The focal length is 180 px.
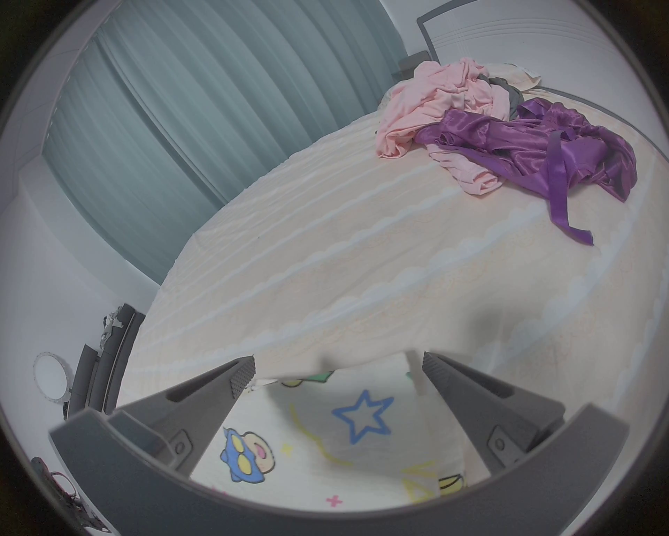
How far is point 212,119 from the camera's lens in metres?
0.833

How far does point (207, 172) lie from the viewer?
3.515ft

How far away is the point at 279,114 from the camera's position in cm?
91.6

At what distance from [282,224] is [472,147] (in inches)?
12.66

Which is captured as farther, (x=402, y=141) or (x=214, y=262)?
(x=214, y=262)

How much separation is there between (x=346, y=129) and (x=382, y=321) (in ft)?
2.758

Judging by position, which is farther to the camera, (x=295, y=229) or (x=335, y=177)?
(x=335, y=177)

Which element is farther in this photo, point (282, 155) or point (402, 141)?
point (282, 155)

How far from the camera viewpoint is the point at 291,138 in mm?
1036

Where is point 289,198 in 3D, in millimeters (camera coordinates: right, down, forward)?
(-104, -163, 394)

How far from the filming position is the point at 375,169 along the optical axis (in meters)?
0.281

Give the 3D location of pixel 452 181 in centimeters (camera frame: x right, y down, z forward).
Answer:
(13.8, -10.1, 17.5)

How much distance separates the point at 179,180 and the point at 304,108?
106.6 cm

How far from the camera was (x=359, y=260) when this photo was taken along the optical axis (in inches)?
6.74

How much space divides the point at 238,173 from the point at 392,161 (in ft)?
4.187

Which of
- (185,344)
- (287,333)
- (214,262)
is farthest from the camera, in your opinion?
(214,262)

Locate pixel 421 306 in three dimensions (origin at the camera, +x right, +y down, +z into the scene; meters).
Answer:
(0.060, 0.026, 0.116)

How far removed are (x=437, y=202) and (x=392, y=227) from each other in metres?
0.056

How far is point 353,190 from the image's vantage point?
267 mm

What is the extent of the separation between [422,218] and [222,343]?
272 millimetres

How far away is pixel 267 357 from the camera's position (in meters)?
0.151

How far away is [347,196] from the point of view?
263 millimetres

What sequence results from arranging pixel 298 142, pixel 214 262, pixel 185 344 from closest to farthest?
pixel 185 344
pixel 214 262
pixel 298 142
